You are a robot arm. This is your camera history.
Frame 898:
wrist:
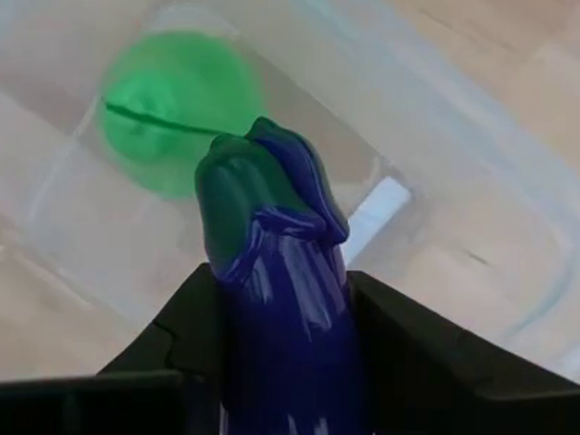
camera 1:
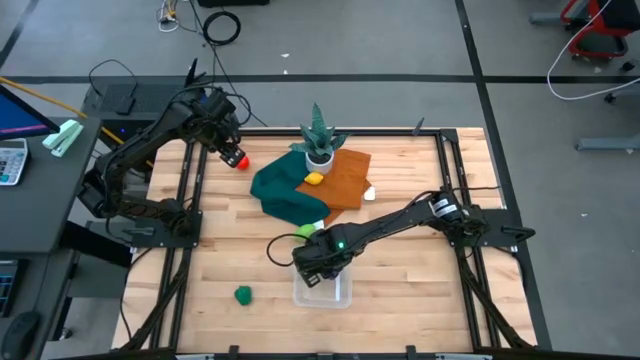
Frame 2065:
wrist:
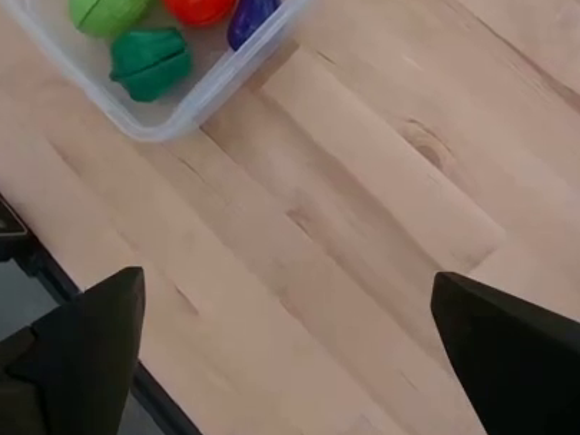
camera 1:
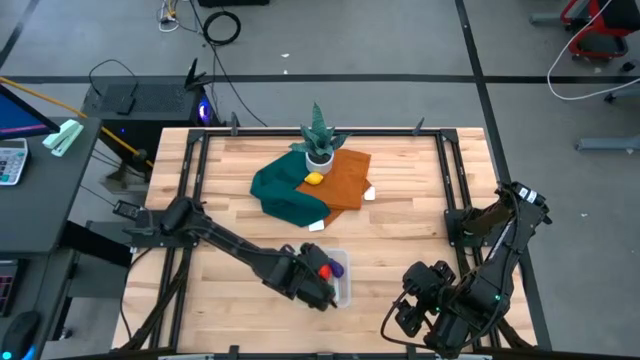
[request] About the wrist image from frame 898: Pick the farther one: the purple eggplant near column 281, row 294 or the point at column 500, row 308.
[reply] the point at column 500, row 308
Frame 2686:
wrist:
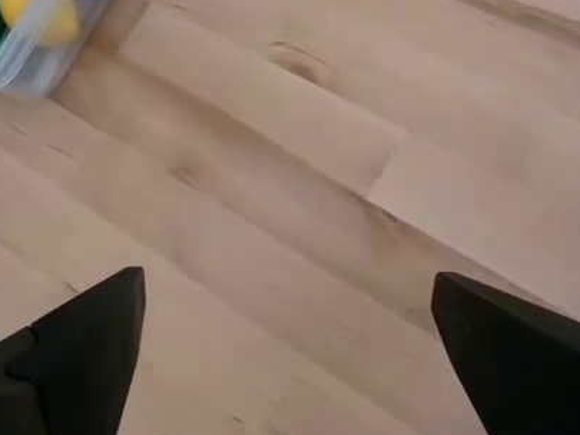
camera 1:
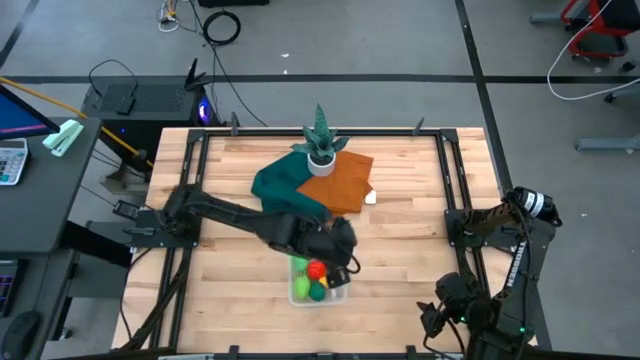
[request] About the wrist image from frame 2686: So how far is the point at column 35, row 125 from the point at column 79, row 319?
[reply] 27.8 cm
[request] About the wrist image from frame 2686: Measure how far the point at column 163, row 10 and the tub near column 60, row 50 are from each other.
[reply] 7.3 cm
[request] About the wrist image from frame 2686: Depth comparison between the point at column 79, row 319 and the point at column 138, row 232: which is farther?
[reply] the point at column 138, row 232
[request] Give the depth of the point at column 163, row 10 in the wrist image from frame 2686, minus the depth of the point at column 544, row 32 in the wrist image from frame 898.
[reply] 14.7 cm
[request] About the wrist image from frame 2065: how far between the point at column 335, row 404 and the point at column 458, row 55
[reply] 24.9 cm
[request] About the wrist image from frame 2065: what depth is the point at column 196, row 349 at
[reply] 32.4 cm
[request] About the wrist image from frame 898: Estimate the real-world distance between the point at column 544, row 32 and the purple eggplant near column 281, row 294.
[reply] 13.1 cm
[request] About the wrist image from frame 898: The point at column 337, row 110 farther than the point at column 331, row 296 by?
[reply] 7.9 cm
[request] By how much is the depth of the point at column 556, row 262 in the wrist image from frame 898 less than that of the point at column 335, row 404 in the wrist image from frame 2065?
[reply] 13.1 cm
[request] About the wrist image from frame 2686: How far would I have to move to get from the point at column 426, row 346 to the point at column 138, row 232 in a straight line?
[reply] 17.8 cm
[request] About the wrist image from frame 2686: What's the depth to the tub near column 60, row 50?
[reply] 27.9 cm
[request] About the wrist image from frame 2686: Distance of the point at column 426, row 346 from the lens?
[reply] 25.4 cm
